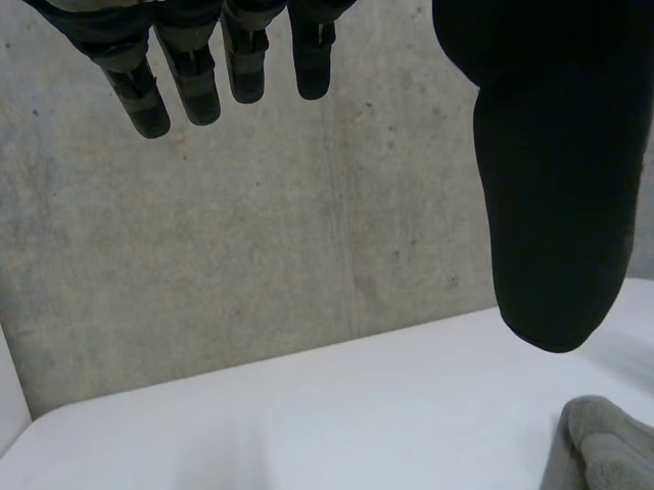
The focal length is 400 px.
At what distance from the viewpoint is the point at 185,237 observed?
2.197 feet

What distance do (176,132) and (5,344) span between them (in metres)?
0.428

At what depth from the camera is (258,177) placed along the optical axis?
26.70 inches

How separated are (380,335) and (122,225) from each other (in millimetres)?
496

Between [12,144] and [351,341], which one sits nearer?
[12,144]

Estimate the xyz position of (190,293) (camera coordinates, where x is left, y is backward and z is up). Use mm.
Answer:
(236, -687, -78)

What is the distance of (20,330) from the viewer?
2.096 feet

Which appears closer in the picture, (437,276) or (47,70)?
(47,70)

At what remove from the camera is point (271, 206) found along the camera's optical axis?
69.2 centimetres

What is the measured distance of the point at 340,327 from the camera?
2.488ft

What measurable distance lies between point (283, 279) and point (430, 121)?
0.391 meters

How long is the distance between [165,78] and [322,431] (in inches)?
22.56

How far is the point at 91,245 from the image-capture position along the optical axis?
640 mm

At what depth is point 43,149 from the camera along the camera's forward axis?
23.75 inches

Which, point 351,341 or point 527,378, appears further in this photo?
point 351,341

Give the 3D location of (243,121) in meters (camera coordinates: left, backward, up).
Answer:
(0.138, -0.658, 0.208)

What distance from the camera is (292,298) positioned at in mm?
728

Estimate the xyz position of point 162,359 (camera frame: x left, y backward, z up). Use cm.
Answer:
(28.8, -69.6, -19.5)

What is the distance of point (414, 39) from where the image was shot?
0.697 metres

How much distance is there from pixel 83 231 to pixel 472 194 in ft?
2.255

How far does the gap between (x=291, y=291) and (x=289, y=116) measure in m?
0.304
